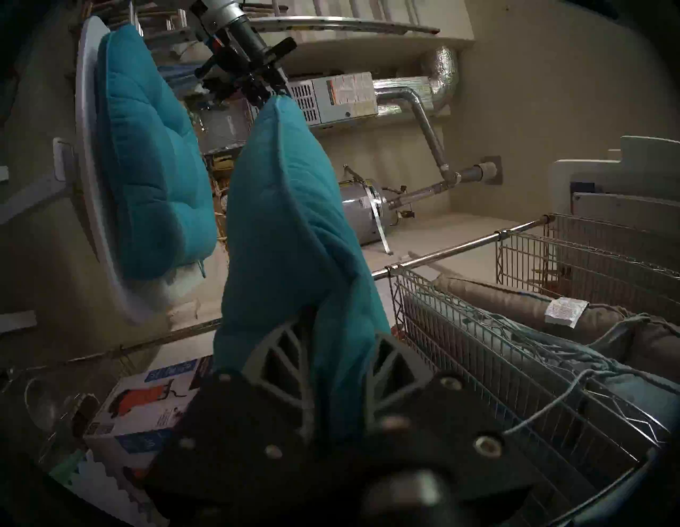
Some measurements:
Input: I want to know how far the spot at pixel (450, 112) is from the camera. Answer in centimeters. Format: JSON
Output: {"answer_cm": 269.9}
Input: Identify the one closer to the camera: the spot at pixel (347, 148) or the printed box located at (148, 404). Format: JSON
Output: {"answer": "printed box located at (148, 404)"}
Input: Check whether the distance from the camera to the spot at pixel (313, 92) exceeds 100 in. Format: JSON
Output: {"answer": false}
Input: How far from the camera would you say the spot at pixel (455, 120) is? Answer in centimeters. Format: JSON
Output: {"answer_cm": 267.8}
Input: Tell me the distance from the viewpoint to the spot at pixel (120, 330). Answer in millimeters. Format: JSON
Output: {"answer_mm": 1298}
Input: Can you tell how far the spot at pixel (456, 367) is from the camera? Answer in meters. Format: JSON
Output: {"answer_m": 0.515}
